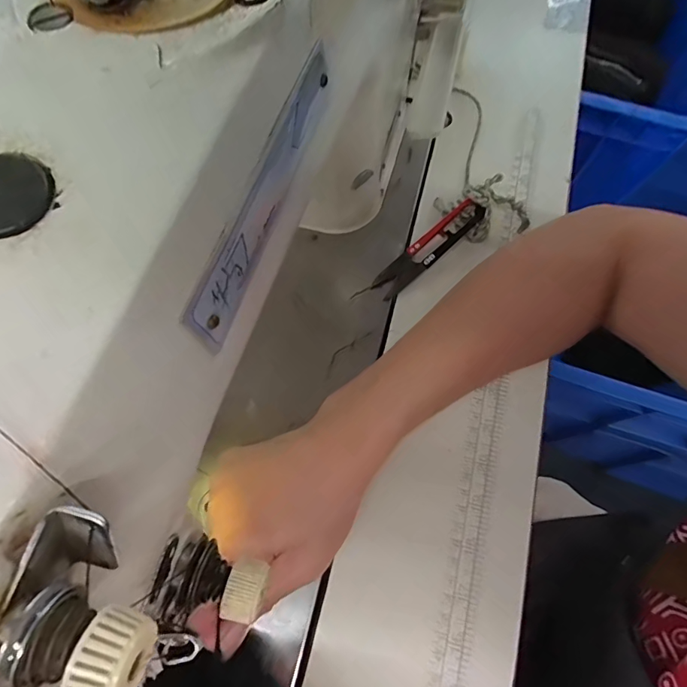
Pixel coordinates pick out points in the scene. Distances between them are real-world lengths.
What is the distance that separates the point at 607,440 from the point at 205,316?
865mm

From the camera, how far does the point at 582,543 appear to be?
41.3cm

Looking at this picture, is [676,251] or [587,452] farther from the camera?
[587,452]

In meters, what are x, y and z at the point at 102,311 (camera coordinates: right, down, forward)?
(-0.050, -0.007, 0.094)

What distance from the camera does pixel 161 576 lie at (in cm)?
13.8

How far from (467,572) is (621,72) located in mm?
762

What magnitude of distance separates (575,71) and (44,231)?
520 mm

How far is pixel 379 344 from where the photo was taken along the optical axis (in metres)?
0.327

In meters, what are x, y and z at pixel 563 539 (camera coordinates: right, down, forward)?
(0.201, 0.179, 0.414)

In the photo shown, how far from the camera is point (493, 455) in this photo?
29.8 centimetres

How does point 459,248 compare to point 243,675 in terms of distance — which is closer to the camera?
point 243,675

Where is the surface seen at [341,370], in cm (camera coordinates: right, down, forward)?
(-0.1, 1.9, 32.6)

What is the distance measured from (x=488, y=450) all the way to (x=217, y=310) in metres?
0.231

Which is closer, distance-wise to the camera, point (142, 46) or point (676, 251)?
point (142, 46)

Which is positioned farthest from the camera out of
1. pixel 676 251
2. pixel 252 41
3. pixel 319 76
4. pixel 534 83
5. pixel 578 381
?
pixel 578 381

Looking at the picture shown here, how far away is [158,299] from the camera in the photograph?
10.3 cm

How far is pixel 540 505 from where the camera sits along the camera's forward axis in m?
0.439

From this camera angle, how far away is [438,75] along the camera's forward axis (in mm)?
325

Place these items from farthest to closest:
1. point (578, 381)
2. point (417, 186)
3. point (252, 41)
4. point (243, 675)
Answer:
point (578, 381), point (417, 186), point (243, 675), point (252, 41)

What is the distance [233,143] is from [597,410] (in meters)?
0.734

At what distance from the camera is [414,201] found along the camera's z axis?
0.378 metres

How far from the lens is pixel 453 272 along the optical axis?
1.169ft

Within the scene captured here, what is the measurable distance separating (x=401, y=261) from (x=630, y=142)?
0.418m
